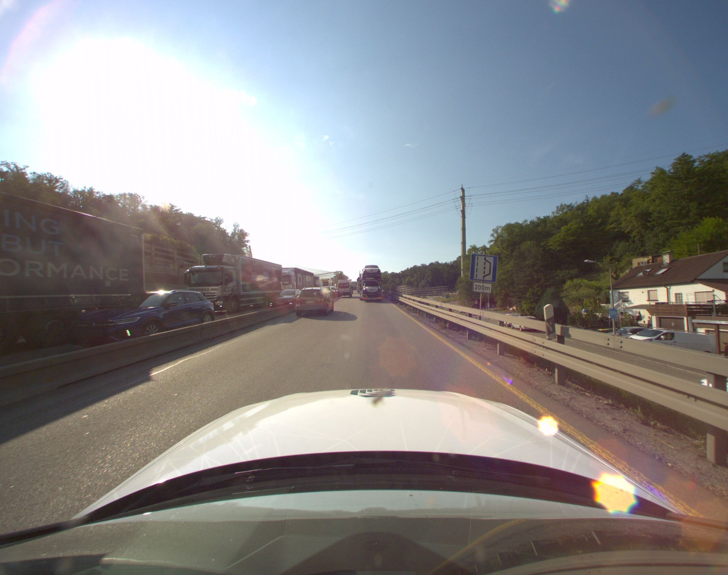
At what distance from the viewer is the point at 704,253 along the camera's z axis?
33.0 metres

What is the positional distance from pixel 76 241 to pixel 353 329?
904 cm

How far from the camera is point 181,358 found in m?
6.06

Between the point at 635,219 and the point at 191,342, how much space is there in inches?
3104

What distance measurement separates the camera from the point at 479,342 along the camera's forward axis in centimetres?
783

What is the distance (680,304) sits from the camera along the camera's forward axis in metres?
24.0

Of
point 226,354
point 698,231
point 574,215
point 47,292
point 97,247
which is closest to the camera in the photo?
point 226,354

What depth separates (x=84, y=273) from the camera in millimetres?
8525

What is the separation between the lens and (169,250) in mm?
22224

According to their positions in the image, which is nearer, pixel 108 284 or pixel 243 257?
pixel 108 284

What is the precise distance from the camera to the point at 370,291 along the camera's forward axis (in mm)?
26883

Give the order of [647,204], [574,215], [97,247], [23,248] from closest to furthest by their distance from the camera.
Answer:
[23,248]
[97,247]
[647,204]
[574,215]

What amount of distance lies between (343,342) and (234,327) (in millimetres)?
4715

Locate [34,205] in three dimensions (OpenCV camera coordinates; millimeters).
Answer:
(-8935, -2117, 7265)

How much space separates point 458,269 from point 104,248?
1184cm

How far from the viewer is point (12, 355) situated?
6864mm

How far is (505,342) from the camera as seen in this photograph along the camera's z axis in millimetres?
5892

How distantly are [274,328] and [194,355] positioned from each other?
3982 mm

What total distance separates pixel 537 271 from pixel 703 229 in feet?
61.0

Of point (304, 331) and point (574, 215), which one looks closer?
point (304, 331)

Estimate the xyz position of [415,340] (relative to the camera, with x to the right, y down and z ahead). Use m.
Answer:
(1.33, 1.54, 7.76)

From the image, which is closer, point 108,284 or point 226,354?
point 226,354

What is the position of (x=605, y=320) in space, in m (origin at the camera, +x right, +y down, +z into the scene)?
(30.12, 4.40, 34.68)
